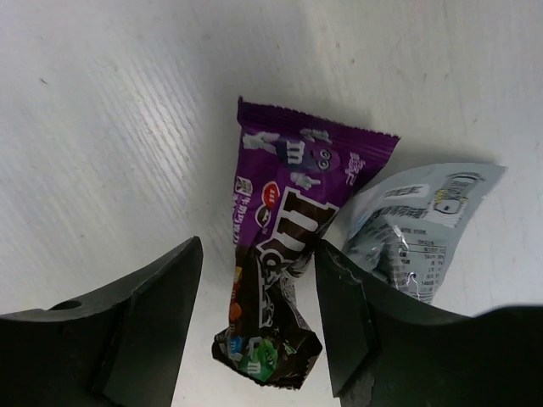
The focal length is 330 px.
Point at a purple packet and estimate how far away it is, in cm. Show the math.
Pixel: (302, 163)
Endpoints: (252, 378), (319, 118)
Size in the image = sqrt((319 - 252)^2 + (378 - 118)^2) = 268 px
True size: about 11.0 cm
Depth = focal length * true size / size in the image = 330 * 11.0 / 268 = 13.5 cm
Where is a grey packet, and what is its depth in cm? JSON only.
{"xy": [410, 220], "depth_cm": 14.8}
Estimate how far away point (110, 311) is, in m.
0.068
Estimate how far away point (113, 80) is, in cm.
13.3
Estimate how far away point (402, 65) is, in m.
0.135
